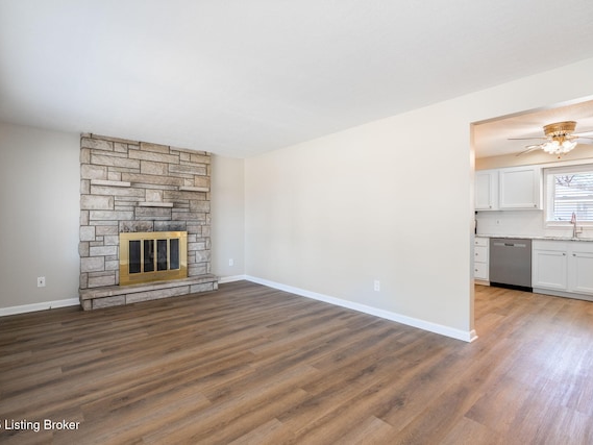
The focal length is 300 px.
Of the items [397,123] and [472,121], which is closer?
[472,121]

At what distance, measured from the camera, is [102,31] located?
191 centimetres

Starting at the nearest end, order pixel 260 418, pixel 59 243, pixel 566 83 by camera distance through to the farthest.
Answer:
pixel 260 418, pixel 566 83, pixel 59 243

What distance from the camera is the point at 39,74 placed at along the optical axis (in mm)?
2459

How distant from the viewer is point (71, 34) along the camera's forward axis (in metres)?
1.94

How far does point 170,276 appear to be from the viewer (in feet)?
16.1

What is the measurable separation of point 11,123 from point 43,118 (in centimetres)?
61

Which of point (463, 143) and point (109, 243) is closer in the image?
point (463, 143)

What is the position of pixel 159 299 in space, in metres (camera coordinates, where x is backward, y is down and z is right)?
(-4.47, 1.13, -2.01)

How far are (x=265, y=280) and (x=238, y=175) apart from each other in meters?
2.08

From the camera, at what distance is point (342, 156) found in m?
4.10

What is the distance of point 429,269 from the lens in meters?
3.20

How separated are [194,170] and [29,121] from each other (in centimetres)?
214

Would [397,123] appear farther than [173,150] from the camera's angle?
No

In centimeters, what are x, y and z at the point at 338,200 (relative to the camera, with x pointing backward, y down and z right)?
(-416, -30, 57)

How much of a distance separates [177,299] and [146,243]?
1022 millimetres

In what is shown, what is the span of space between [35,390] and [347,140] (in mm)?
3844

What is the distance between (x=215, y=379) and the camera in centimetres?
221

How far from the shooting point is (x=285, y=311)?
3.90 metres

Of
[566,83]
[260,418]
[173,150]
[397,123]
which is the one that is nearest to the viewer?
[260,418]

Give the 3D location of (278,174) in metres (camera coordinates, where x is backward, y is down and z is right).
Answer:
(-5.18, -0.82, -0.30)

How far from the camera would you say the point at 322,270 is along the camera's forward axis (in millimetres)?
4403

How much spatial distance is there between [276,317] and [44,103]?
11.0 ft
